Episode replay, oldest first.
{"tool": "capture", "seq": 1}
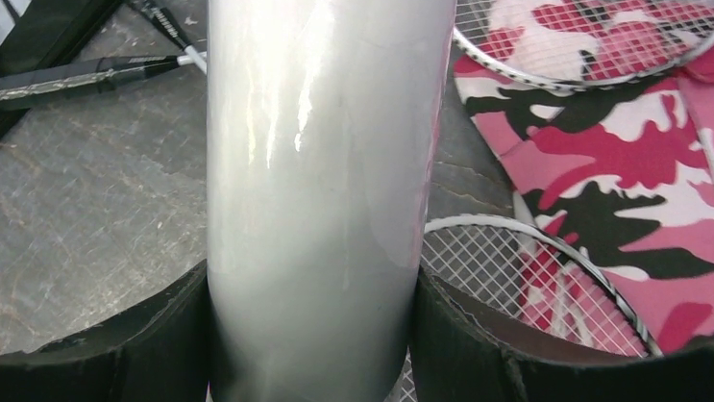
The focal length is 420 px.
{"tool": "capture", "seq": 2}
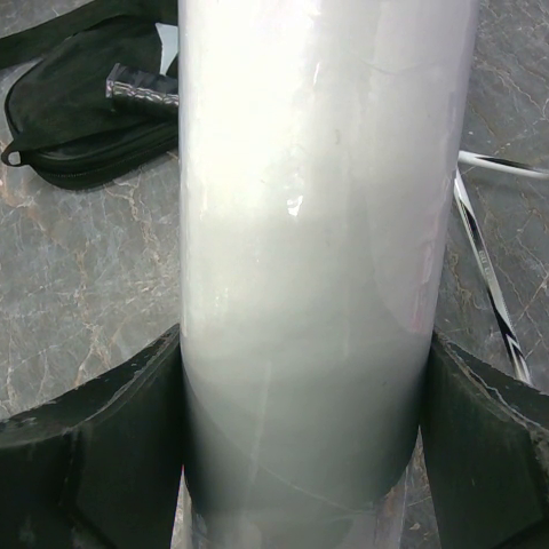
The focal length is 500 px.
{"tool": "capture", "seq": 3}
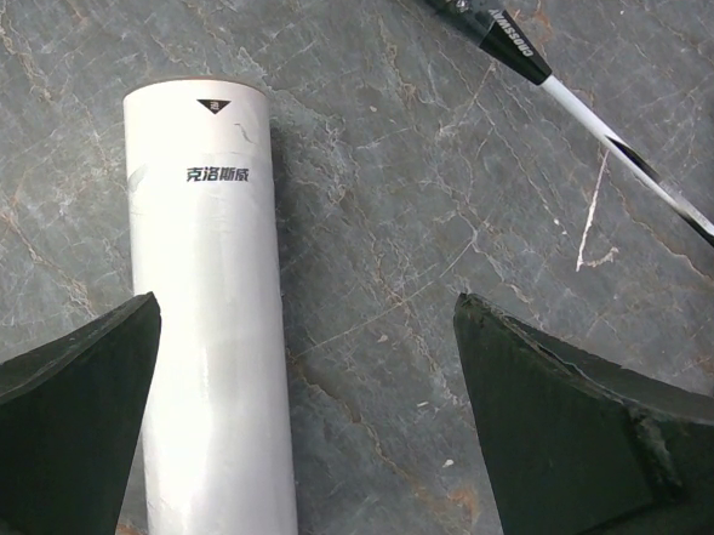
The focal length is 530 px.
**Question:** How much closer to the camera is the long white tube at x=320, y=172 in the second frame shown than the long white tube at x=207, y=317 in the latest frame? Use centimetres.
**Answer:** 12.4cm

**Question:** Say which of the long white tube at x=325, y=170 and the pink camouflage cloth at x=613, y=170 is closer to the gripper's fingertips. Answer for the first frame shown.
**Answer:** the long white tube

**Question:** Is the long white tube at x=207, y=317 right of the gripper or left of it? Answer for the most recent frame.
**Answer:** left

